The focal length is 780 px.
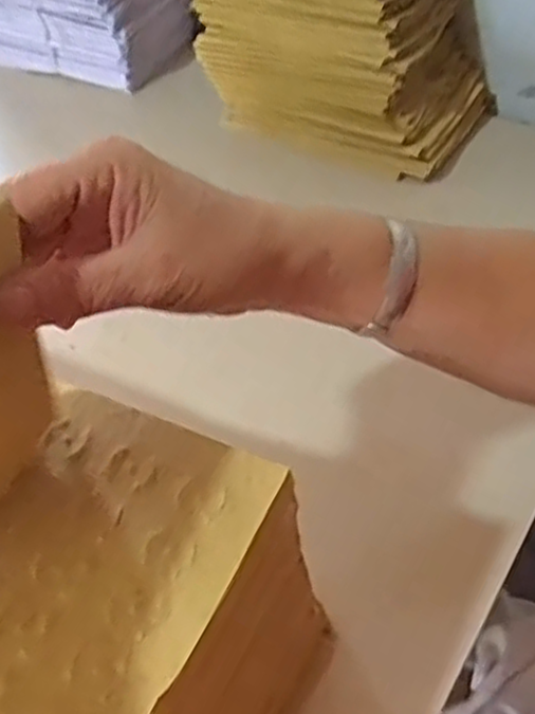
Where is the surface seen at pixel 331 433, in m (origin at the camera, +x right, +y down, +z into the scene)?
(0.042, 0.050, 0.513)

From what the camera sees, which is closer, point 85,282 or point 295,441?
point 85,282

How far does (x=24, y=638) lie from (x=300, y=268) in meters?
0.17

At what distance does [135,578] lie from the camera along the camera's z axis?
0.30 meters

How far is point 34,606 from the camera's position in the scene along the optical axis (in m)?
0.30

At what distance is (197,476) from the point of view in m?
0.32

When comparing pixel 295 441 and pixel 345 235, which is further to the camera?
pixel 295 441

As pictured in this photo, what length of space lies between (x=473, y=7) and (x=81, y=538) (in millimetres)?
600

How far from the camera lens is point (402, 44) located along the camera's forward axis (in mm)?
601

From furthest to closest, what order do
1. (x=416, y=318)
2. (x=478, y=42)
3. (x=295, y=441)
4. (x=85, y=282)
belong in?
(x=478, y=42) > (x=295, y=441) > (x=416, y=318) > (x=85, y=282)

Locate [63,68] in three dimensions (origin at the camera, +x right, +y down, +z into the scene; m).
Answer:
(-0.215, -0.307, 0.840)

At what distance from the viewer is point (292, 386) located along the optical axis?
1.706 ft

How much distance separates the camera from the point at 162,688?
276 mm

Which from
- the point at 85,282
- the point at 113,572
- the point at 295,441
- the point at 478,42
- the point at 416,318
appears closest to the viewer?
the point at 85,282

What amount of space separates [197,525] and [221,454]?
32 millimetres

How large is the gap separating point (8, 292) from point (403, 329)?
6.85 inches

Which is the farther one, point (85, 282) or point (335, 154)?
point (335, 154)

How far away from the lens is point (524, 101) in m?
0.73

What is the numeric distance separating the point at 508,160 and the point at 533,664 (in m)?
0.47

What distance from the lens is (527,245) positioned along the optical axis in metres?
0.35

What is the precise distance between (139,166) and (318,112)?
434 millimetres

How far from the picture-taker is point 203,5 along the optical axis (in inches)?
27.06

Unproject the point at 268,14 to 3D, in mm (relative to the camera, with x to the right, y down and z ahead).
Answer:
(1, -289, 657)
